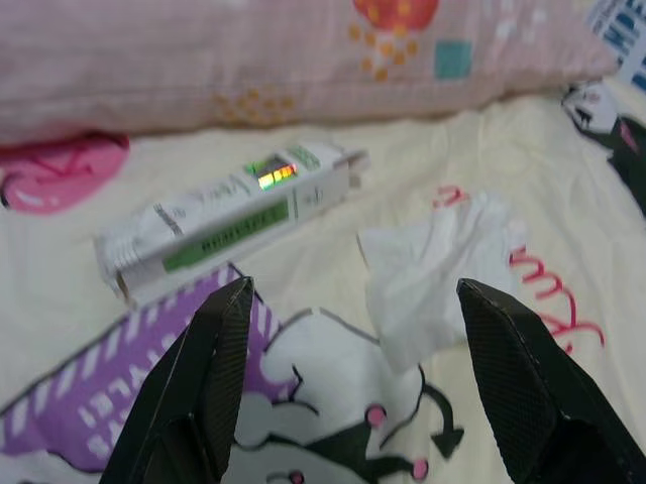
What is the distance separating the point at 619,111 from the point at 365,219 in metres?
0.325

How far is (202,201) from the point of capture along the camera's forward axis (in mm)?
212

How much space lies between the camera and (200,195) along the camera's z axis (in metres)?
0.215

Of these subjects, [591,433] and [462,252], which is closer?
[591,433]

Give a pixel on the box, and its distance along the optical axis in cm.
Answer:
(233, 216), 21.4 cm

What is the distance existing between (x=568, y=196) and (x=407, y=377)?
8.16 inches

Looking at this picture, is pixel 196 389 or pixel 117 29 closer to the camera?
pixel 196 389

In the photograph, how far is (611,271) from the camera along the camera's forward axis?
27.9cm

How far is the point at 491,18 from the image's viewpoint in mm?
311

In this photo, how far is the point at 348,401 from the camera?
20.9 cm

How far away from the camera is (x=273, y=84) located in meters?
0.255

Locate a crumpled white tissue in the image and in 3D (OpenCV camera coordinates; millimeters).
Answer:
(435, 273), at (65, 17, 232)

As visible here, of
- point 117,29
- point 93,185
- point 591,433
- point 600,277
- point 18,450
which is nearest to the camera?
point 591,433

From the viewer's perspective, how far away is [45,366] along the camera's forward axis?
186mm

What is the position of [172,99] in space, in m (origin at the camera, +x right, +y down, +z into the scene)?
(-0.086, -0.084, 0.233)

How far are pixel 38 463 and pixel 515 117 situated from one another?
16.09 inches

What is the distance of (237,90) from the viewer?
24.7 centimetres

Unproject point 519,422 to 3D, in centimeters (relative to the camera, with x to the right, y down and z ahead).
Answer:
(3.8, 3.5, 7.9)

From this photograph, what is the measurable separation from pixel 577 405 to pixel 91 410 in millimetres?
194
